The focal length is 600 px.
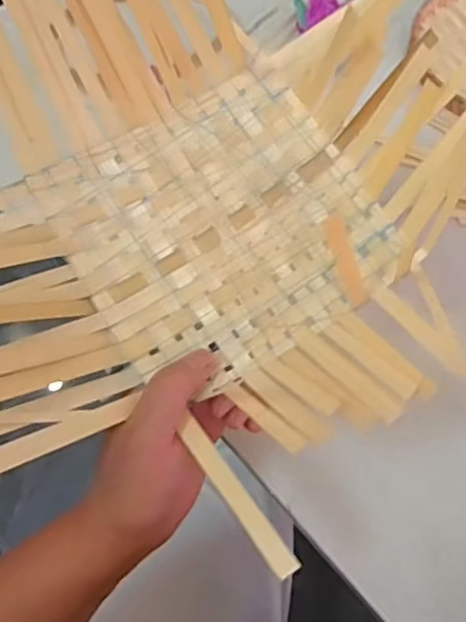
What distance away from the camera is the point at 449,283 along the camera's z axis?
1.472 feet

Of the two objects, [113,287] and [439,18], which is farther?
[439,18]

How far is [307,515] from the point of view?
381 mm

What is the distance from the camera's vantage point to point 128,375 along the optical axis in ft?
1.053

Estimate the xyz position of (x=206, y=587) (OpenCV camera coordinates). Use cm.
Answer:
(-2.1, 23.7, 54.7)

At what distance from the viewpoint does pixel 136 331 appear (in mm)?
331

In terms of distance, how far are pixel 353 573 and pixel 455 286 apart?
215mm

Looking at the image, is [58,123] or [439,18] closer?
[58,123]

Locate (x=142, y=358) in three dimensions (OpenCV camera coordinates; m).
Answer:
(-0.047, 0.023, 0.326)

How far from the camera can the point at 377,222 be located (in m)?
0.335

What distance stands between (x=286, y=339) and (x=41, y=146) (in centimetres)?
17.4

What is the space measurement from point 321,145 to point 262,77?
57mm

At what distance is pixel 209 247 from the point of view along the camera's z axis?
0.347 metres

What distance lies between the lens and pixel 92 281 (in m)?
0.333

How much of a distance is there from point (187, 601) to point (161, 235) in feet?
1.141

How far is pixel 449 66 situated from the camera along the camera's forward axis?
546mm

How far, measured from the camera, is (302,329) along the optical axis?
0.330m

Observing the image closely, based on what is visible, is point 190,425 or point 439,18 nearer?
point 190,425

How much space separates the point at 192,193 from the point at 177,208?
0.042 ft

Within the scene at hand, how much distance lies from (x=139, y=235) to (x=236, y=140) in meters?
0.082

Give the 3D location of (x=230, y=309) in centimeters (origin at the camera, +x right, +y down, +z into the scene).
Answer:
(0.0, -0.3, 33.8)
